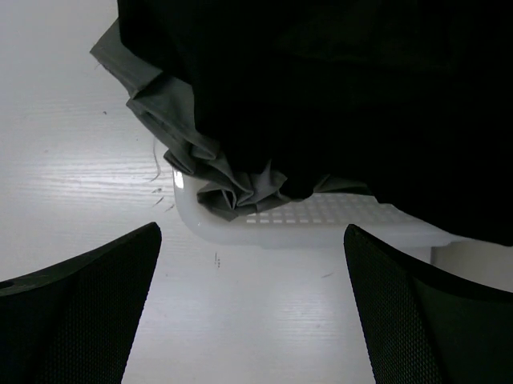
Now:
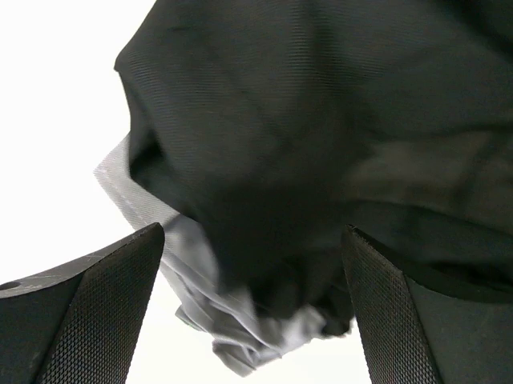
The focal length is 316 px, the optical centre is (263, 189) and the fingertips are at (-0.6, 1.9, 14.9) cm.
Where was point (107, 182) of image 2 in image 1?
[103, 56]
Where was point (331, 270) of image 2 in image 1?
[284, 127]
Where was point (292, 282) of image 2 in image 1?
[255, 137]
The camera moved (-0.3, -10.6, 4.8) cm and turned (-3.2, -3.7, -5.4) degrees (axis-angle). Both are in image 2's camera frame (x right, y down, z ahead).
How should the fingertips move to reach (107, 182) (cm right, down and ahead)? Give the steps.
Match in image 1: (103, 56)
Lens distortion: small
With the camera's turn undone = (103, 56) rotated by (3.2, 3.7, 5.4) degrees = (138, 25)
Disparity in y = 25 - 182 = -157 px
Pixels from centre = 25 - 189 = -164 px
Depth = (focal length * move down - pixels from centre * move ahead) / disparity = (316 * (-10.6) - (-164) * 4.8) / (-157) = (-3349.6 - (-787.2)) / (-157) = -2562.4 / (-157) = 16.3 cm
Right of the camera ~ -8.2 cm
Down from the camera ~ -0.4 cm
Offset = (right, down, depth) - fingertips = (-8.2, -0.4, 16.3) - (-0.6, 1.9, 14.9) = (-7.6, -2.3, 1.4) cm
Is that point where the fingertips would close? no
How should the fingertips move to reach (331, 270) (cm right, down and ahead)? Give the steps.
Match in image 1: (284, 127)
Lens distortion: small
With the camera's turn undone = (284, 127) rotated by (3.2, 3.7, 5.4) degrees = (312, 111)
Disparity in y = 111 - 270 = -159 px
Pixels from centre = 111 - 189 = -78 px
Depth = (focal length * move down - pixels from centre * move ahead) / disparity = (316 * (-10.6) - (-78) * 4.8) / (-159) = (-3349.6 - (-374.4)) / (-159) = -2975.2 / (-159) = 18.7 cm
Right of the camera = (x - centre x) * depth / focal length = (331 - 263) * 18.7 / 316 = 4.0 cm
Down from the camera = (y - centre y) * depth / focal length = (270 - 189) * 18.7 / 316 = 4.8 cm
Offset = (right, down, depth) - fingertips = (4.0, 4.8, 18.7) - (-0.6, 1.9, 14.9) = (4.6, 2.9, 3.8) cm
Is that point where the fingertips would close? no
